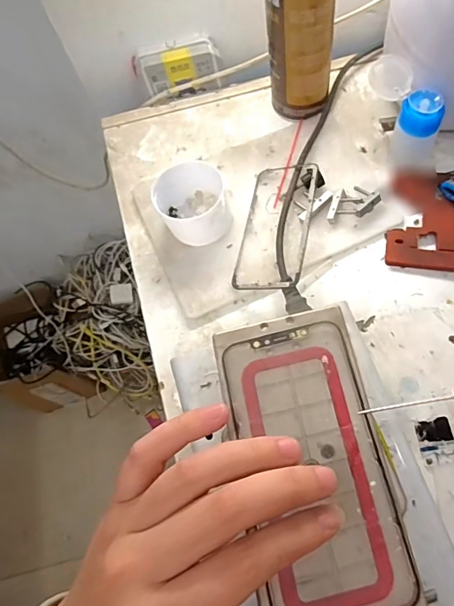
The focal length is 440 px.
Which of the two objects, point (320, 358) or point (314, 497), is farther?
point (320, 358)

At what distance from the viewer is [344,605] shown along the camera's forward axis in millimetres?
192

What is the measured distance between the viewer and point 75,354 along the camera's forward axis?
0.963 m

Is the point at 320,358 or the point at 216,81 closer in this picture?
the point at 320,358

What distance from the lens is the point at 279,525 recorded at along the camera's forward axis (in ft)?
0.621

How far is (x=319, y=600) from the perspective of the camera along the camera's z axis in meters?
0.195

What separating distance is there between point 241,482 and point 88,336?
0.829m

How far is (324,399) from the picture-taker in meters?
0.228

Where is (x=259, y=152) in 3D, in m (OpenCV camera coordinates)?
(0.038, -0.163, 0.478)

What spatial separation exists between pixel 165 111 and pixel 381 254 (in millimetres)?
296

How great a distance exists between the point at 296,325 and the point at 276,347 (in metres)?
0.017

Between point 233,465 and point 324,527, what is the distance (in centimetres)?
4.9

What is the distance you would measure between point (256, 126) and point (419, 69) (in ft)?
0.605

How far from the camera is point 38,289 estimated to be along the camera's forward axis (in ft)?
3.698

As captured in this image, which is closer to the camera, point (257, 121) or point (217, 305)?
point (217, 305)

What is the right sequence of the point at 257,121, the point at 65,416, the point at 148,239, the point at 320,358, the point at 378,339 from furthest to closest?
the point at 65,416 > the point at 257,121 > the point at 148,239 > the point at 378,339 > the point at 320,358

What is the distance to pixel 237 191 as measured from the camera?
0.462 m

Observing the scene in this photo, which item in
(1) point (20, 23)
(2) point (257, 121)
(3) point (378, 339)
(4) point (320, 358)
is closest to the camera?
(4) point (320, 358)

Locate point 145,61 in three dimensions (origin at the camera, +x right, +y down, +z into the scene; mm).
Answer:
(-82, -259, 494)

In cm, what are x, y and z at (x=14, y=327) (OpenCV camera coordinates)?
(-50.9, 6.0, 118.8)

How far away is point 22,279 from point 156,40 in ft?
2.415

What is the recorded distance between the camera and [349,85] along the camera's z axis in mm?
510

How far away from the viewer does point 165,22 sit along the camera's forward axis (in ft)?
1.579
